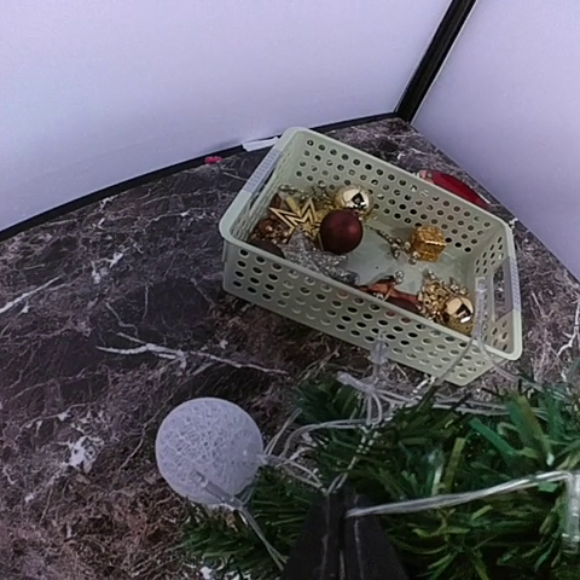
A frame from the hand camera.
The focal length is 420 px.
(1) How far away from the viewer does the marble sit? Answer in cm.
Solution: 33.1 centimeters
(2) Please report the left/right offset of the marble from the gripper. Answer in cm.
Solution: 21.5 centimeters left
